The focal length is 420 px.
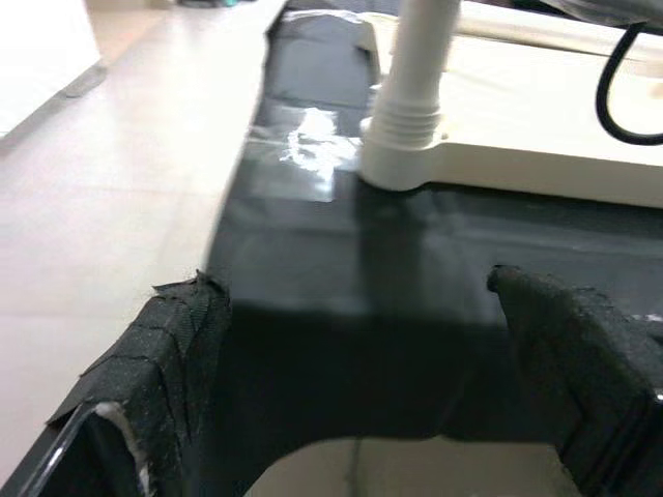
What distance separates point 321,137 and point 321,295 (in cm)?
16.2

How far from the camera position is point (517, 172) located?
0.28 m

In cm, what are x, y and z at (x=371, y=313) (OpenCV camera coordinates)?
(2.0, 3.0, 20.5)

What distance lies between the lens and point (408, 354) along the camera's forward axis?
211 millimetres

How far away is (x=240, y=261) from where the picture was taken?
0.22 meters

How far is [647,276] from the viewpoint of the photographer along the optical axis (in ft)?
0.79

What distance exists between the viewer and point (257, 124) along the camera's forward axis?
337 millimetres

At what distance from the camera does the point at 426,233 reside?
25.0cm

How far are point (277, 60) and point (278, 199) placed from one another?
0.847 feet

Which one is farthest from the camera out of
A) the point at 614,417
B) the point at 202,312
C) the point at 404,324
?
the point at 404,324

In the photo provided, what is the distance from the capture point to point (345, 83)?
0.42 m

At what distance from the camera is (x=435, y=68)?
9.76 inches

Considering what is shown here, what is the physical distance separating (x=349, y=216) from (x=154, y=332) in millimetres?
193

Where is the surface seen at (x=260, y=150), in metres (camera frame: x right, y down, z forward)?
(-0.051, -0.074, 0.308)

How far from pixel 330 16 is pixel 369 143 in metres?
0.40

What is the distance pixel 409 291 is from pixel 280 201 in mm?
102

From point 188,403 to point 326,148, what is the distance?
261 mm

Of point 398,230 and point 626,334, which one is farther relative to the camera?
point 398,230

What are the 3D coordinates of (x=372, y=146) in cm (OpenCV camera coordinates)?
(2.8, -7.0, 28.1)

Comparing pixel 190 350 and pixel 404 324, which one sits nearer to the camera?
pixel 190 350

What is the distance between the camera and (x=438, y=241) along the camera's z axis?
0.804 feet

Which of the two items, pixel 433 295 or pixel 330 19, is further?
pixel 330 19

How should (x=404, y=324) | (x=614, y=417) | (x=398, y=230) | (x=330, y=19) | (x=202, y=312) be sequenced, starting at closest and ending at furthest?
(x=614, y=417) → (x=202, y=312) → (x=404, y=324) → (x=398, y=230) → (x=330, y=19)
